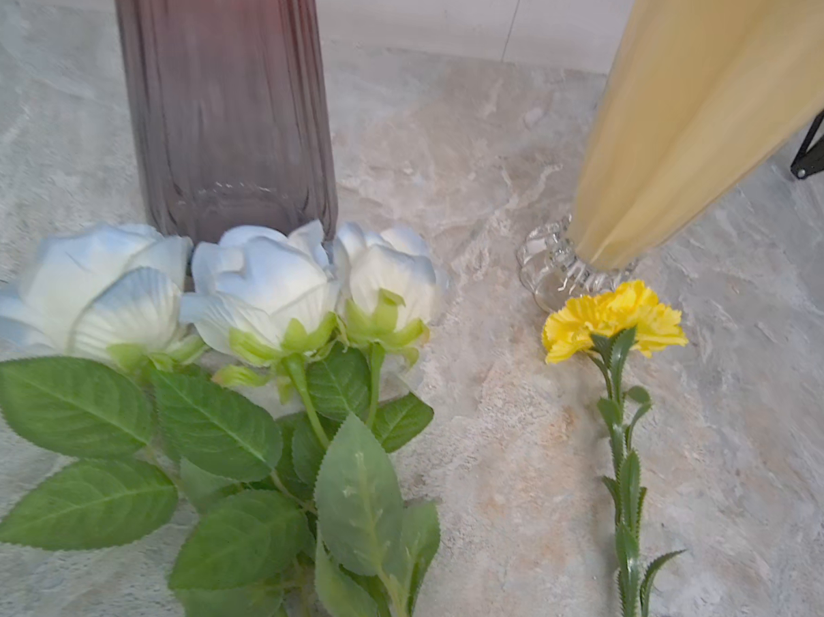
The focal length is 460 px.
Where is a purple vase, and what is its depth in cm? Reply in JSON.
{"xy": [214, 8], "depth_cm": 16.7}
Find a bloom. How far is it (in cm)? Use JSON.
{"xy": [600, 314], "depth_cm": 24.5}
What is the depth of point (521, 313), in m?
0.30
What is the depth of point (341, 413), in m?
0.22
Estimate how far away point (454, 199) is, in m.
0.34
